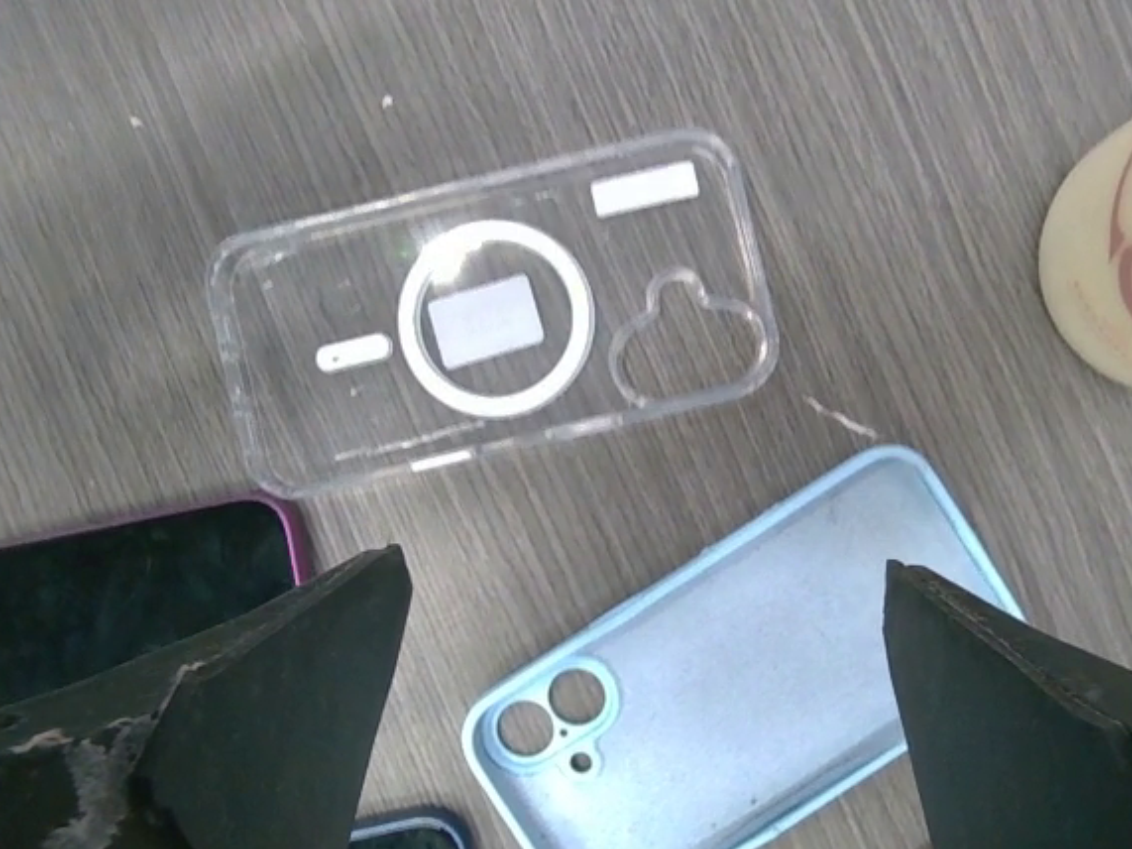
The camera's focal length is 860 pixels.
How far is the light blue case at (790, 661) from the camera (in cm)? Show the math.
Physical size ≈ 15.2 cm
Opposite edges: (517, 836), (976, 542)
Size in pixels = √((976 − 517)² + (836 − 542)²) = 545 px
Depth = focal length × physical size ÷ size in pixels = 860 × 15.2 ÷ 545 = 24.0 cm
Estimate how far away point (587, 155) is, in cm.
24.0
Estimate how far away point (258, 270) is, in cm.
24.4
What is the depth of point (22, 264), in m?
0.244
